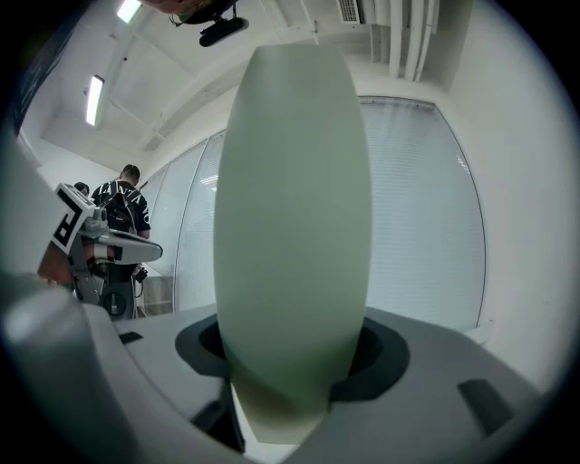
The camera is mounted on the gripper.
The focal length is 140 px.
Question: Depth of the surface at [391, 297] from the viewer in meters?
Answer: 0.489 m, roughly.

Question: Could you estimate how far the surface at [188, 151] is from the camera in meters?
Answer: The surface at [188, 151] sits about 1.383 m away.

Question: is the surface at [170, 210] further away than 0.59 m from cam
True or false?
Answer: True

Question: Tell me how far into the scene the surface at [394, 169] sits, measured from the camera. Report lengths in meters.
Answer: 0.585 m or so.

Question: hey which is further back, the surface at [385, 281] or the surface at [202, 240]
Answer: The surface at [202, 240] lies farther out.

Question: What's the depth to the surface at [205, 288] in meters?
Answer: Looks like 0.822 m.

